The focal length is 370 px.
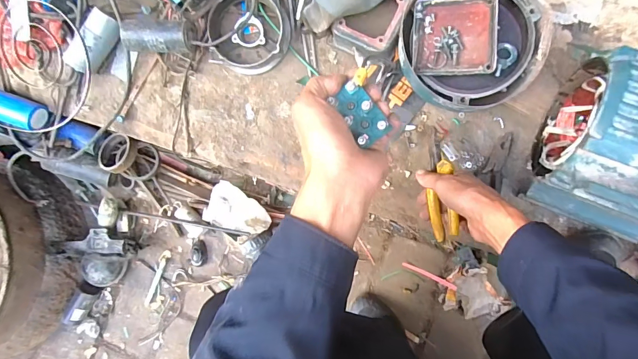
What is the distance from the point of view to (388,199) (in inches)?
24.27

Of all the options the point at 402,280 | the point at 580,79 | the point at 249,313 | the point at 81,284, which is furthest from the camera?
the point at 81,284

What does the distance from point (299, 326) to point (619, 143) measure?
1.210 ft

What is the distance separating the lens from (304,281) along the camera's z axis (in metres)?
0.283

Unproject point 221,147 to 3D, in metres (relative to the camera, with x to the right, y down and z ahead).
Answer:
(-0.166, -0.056, 0.646)

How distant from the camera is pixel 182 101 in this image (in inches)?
25.35

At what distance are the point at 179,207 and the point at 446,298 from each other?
0.577 m

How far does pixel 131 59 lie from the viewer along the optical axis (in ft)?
2.121

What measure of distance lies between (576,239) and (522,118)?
0.195 metres

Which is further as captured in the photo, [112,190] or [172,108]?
[112,190]

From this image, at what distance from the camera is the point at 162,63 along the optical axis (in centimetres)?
64.4

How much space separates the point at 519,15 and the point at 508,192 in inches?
10.13

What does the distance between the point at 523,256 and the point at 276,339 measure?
238 millimetres

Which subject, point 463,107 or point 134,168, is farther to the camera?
point 134,168

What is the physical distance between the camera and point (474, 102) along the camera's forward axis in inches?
20.71

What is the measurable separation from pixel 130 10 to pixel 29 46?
0.189 m

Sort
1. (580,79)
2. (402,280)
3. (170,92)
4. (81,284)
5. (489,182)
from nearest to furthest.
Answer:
(580,79) < (489,182) < (170,92) < (402,280) < (81,284)

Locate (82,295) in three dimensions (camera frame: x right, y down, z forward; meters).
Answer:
(-0.504, 0.248, 0.824)

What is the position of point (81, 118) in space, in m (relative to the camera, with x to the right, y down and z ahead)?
(-0.427, -0.110, 0.688)

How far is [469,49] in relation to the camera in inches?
19.90

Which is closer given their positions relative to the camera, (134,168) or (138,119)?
(138,119)

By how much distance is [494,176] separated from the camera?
0.557 m

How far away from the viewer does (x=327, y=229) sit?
293 millimetres
